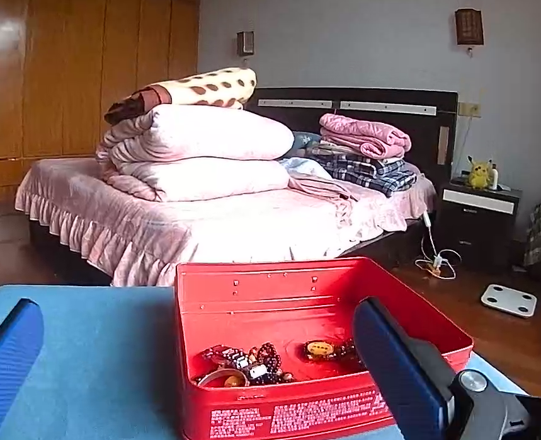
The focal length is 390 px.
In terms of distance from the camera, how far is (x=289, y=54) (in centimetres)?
311.7

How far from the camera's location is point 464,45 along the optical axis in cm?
217.7

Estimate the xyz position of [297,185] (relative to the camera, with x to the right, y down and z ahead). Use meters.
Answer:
(0.115, -0.142, 1.624)

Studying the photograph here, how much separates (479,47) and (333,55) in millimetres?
1188

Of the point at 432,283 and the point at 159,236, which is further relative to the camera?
the point at 432,283

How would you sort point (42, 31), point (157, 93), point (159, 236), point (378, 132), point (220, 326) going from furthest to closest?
point (42, 31)
point (378, 132)
point (157, 93)
point (159, 236)
point (220, 326)

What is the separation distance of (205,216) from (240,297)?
682mm

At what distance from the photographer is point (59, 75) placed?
2.856m

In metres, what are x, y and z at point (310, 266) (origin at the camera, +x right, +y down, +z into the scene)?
(0.051, 0.058, 0.480)

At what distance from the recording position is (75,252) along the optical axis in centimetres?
141.7

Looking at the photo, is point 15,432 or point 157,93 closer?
point 15,432

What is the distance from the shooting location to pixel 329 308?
0.494 meters

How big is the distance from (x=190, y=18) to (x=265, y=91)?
133.8 centimetres

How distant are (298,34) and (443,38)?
1277mm

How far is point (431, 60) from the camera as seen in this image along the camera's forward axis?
92.61 inches

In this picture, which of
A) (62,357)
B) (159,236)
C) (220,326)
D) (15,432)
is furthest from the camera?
(159,236)

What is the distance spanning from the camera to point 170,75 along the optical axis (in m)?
3.692

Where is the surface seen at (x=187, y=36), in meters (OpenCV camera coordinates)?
(-0.834, -1.956, 3.730)

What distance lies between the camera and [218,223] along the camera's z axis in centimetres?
108.5

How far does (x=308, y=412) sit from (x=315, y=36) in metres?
3.145

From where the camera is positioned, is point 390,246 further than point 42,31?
No

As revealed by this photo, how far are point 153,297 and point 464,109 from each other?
2.442m

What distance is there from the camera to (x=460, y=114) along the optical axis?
229.1 centimetres
